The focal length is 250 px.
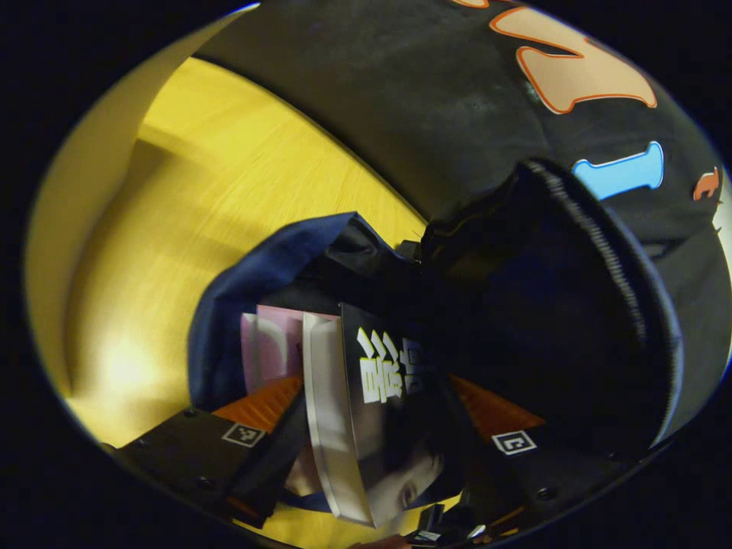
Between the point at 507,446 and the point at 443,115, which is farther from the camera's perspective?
the point at 443,115

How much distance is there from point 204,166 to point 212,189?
0.032 metres

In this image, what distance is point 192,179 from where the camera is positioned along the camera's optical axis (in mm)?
168

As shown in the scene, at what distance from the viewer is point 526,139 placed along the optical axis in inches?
9.79

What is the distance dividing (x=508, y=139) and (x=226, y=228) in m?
0.385

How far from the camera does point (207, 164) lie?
182mm

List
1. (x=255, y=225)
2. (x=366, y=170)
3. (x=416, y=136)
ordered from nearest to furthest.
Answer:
1. (x=255, y=225)
2. (x=416, y=136)
3. (x=366, y=170)

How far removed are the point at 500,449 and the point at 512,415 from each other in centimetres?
2.7

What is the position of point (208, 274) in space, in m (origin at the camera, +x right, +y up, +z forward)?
(-0.130, 0.001, 0.171)

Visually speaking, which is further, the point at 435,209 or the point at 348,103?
the point at 435,209

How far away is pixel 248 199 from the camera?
21.6 cm

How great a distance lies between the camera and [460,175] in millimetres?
351

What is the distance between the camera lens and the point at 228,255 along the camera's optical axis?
0.188 m

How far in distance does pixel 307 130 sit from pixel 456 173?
25.0 centimetres

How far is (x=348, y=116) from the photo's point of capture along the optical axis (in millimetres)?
293

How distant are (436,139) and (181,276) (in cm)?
36.9

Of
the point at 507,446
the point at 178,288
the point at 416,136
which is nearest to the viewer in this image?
the point at 507,446

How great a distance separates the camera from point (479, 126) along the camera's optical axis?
259mm

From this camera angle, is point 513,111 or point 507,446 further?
point 513,111

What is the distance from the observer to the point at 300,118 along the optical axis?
0.992ft

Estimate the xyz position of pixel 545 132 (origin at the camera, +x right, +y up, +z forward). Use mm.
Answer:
(254, 241, 223)

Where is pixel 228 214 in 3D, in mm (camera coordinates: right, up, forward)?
(-129, 63, 196)

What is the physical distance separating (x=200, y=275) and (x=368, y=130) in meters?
0.318
